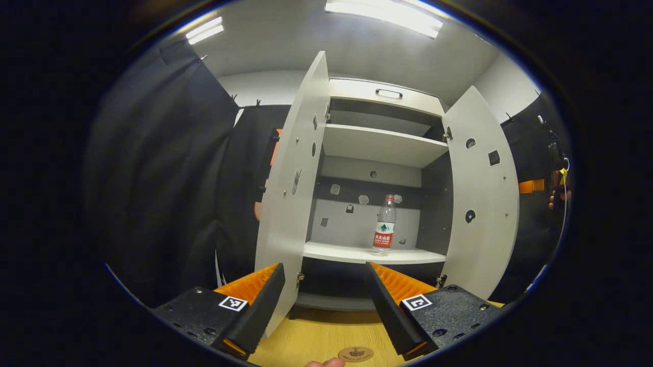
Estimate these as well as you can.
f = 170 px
Q1. Give me the depth of the top drawer at 387,94. Report lengths in millimeters. Answer in JSON.
A1. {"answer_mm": 526}

Q2. Give me the depth of the surface at 398,205. Report lengths in millimeters. Answer in JSON.
A2. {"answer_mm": 681}

Q3. Give me the depth of the surface at 329,131. Report lengths in millimeters. Answer in JSON.
A3. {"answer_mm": 544}

Q4. Give me the depth of the surface at 296,183. Report lengths in millimeters. Answer in JSON.
A4. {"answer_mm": 282}

